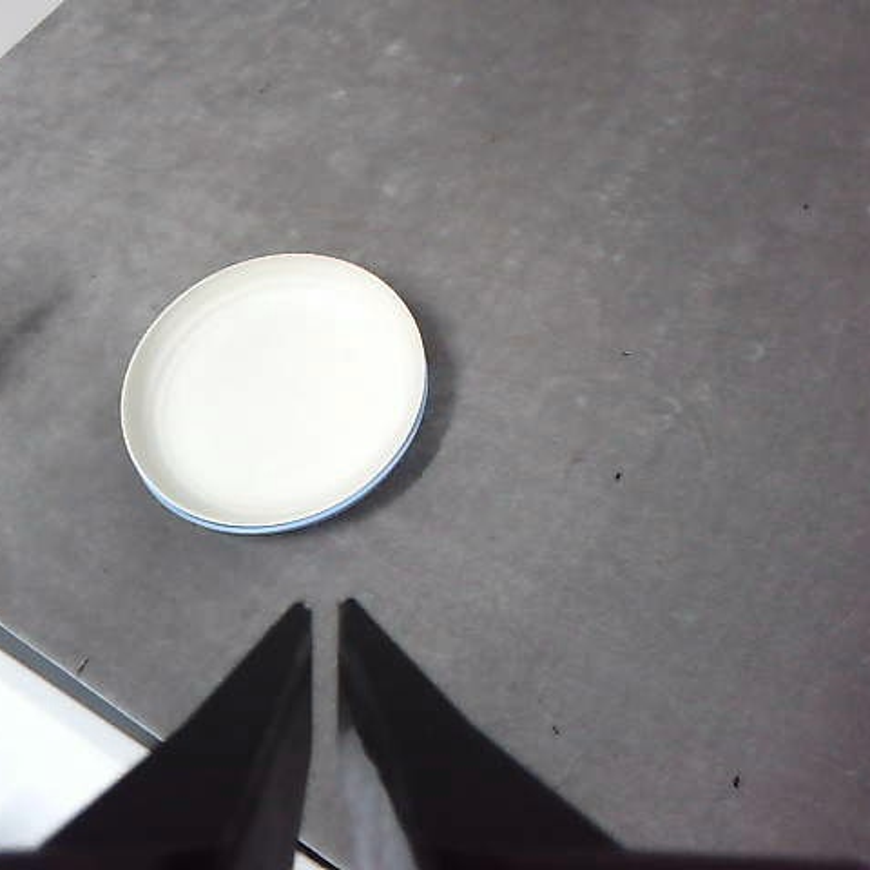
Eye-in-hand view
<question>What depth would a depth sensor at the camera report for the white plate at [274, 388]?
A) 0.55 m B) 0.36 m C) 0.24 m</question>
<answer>A</answer>
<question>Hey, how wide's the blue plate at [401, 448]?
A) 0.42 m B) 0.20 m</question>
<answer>B</answer>
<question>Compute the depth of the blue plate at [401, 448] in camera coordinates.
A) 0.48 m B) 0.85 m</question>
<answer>A</answer>
